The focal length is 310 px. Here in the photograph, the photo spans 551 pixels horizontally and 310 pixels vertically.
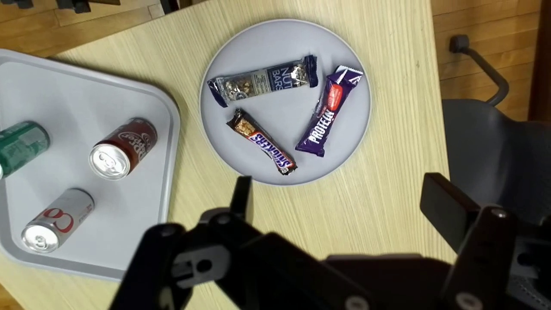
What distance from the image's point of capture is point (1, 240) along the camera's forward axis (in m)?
0.585

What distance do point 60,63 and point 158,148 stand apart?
7.20 inches

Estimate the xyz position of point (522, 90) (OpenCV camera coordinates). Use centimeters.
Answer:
(94.2, -23.5, 121.4)

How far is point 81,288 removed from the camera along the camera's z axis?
659 mm

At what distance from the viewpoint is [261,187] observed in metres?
0.560

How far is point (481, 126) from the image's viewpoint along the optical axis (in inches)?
31.22

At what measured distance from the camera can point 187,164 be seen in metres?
0.540

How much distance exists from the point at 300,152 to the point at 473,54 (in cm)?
82.4

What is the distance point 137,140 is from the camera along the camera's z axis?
447mm

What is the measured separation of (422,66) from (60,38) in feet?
4.093

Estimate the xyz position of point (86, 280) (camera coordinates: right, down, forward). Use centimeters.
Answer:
(-39.6, 26.6, 64.9)

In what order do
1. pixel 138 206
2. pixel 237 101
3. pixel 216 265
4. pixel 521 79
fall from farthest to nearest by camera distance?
pixel 521 79 > pixel 138 206 > pixel 237 101 > pixel 216 265

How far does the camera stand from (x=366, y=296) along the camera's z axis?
0.070 metres

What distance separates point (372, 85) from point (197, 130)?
0.943ft

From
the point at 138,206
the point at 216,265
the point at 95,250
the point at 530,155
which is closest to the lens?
the point at 216,265

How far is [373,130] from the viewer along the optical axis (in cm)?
51.7

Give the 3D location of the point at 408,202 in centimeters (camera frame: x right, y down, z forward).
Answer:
(23.8, 9.4, 57.4)

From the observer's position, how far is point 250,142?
1.705 feet

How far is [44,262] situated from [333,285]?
2.436 feet

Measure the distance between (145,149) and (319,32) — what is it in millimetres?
304

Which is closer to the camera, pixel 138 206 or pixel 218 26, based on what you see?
pixel 218 26

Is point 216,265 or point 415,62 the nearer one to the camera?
point 216,265

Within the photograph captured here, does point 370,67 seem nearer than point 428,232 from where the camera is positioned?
Yes
